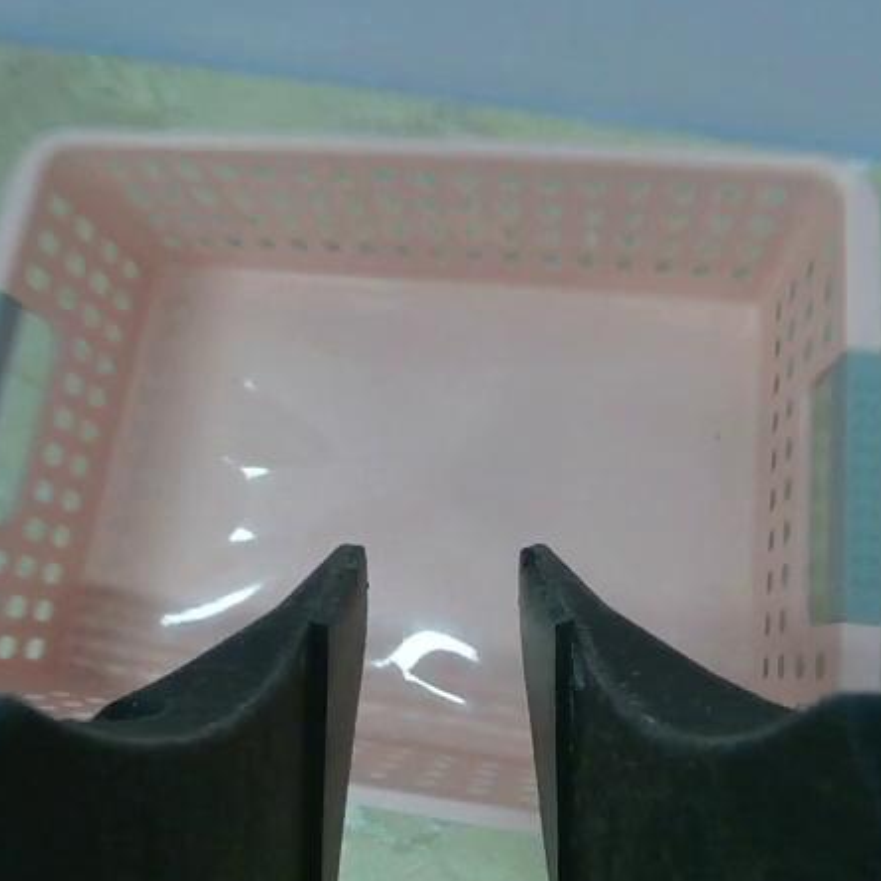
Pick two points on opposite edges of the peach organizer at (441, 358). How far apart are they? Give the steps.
Actual span ≈ 20.9 cm
Edges: (369, 801), (397, 143)
Span in the image = √((397 - 369)² + (801 - 143)²) = 659 px
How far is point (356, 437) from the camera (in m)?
0.33
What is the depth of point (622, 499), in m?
0.31
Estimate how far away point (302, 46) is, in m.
0.37
